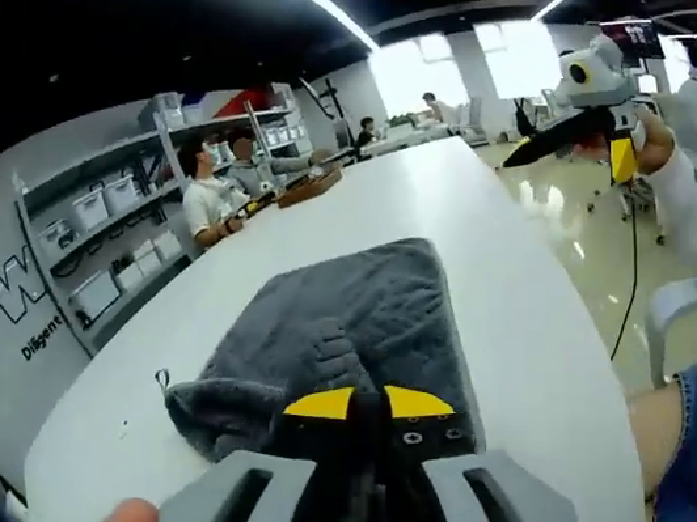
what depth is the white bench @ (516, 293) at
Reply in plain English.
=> From where the picture was taken, the white bench @ (516, 293) is about 25.8 centimeters away.
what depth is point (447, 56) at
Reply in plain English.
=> From where the picture was taken, point (447, 56) is about 436.8 centimeters away.
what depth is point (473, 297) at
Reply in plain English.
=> From where the picture was taken, point (473, 297) is about 28.4 centimeters away.
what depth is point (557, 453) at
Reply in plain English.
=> From where the picture was taken, point (557, 453) is about 10.8 centimeters away.
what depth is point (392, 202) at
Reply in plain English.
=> From where the picture was taken, point (392, 202) is about 71.2 centimeters away.
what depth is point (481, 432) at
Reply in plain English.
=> From where the picture was taken, point (481, 432) is about 15.2 centimeters away.
